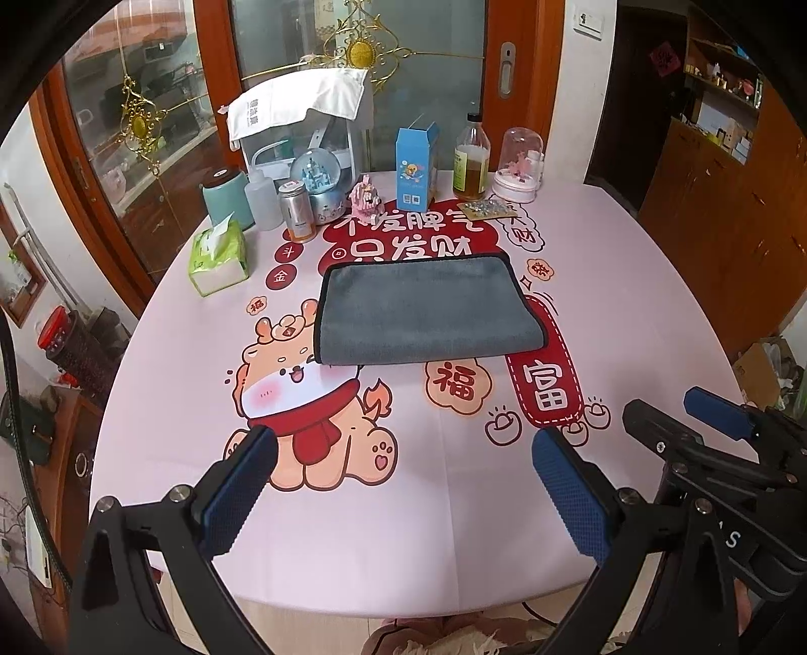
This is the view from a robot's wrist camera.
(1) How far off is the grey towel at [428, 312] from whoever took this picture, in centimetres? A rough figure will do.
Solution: Looks like 41 cm.
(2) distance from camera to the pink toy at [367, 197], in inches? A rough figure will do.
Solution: About 21 in.
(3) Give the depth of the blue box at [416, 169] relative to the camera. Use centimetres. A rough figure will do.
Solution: The blue box at [416, 169] sits about 51 cm away.
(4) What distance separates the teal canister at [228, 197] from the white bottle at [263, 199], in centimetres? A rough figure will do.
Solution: I get 8 cm.
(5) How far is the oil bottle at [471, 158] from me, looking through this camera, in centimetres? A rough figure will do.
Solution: Roughly 54 cm from the viewpoint.
